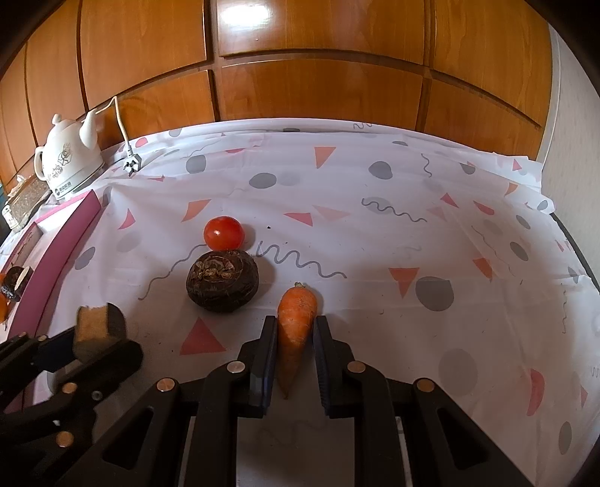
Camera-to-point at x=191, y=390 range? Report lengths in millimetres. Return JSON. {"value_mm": 67}
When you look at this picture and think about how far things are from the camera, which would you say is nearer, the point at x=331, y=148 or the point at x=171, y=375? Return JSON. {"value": "point at x=171, y=375"}
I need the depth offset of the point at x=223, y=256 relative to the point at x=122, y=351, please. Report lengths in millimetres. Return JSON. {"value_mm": 53}
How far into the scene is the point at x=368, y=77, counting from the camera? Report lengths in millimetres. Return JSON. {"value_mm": 288}
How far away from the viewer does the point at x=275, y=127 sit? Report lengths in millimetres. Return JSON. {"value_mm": 352}
